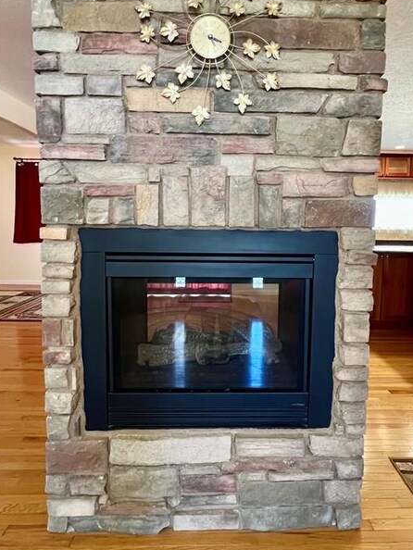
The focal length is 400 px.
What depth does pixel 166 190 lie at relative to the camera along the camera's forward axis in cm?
147

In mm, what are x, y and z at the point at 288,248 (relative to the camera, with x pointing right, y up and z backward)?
(318, 104, -1523)

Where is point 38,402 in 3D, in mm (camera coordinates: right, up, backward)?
(-1099, -829, -2770)

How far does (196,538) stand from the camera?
1.63m

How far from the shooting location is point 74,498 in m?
1.65

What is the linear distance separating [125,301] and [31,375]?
1995 millimetres

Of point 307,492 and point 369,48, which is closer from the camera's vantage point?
point 369,48

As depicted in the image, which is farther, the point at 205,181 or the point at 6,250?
the point at 6,250

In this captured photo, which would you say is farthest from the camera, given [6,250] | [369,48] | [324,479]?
[6,250]

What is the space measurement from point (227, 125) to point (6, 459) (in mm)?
1978

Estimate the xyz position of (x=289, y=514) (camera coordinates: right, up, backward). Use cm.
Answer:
(33, -95, -164)

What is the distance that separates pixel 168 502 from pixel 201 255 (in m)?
0.99

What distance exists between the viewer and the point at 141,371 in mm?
1688

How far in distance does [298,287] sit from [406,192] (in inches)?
211

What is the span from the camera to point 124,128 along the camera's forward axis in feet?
4.72

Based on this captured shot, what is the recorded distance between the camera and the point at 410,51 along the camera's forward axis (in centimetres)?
246

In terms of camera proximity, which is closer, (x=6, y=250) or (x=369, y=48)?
(x=369, y=48)

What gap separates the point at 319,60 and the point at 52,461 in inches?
71.4

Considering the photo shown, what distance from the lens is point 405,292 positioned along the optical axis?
4501mm

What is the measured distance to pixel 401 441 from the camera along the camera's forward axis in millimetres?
2265

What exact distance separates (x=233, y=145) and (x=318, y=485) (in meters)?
1.37

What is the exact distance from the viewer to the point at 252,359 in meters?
1.70

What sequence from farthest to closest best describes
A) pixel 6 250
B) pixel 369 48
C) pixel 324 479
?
1. pixel 6 250
2. pixel 324 479
3. pixel 369 48
